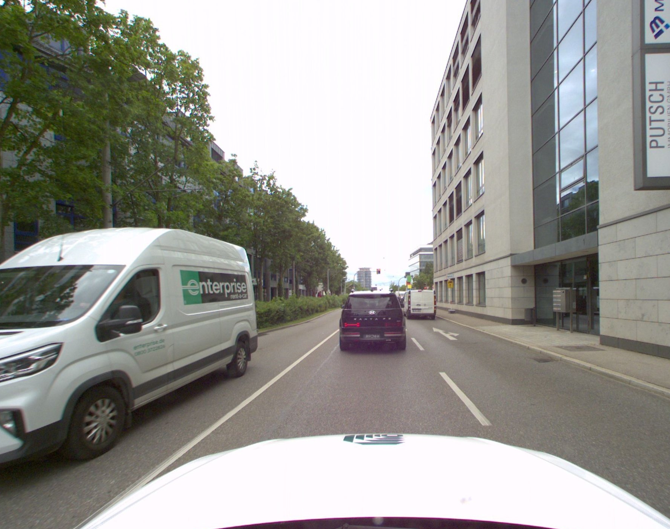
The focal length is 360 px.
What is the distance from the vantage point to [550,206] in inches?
649

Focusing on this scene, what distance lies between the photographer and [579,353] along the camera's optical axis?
8099 millimetres

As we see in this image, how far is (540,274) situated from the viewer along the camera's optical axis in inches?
639

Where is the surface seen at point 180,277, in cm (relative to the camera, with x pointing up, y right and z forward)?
(-21, -226, 565)

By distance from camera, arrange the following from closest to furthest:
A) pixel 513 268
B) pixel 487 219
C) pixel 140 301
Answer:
1. pixel 140 301
2. pixel 513 268
3. pixel 487 219

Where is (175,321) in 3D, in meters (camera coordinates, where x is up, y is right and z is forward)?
(-0.81, -2.24, 5.36)

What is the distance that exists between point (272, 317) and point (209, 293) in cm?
1386

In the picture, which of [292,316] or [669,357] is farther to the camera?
[292,316]

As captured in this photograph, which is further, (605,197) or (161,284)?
(605,197)

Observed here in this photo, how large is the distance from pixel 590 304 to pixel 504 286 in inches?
213

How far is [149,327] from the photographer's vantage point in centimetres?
453

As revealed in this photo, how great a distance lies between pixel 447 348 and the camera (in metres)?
10.2

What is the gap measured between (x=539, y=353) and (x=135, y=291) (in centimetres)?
910

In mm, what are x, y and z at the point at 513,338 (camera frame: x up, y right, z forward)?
(-2409, 5921, 11397)

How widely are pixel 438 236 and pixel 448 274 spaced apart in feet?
29.5

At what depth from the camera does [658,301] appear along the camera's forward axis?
24.5ft

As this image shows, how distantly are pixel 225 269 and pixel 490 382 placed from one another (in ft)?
17.4

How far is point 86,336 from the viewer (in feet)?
13.0

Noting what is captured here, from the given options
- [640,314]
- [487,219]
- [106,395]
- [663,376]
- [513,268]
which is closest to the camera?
[106,395]

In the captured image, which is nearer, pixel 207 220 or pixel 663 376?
pixel 663 376

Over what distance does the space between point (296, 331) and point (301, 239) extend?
27.1m

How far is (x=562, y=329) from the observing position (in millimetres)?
13438

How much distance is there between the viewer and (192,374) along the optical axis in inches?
223
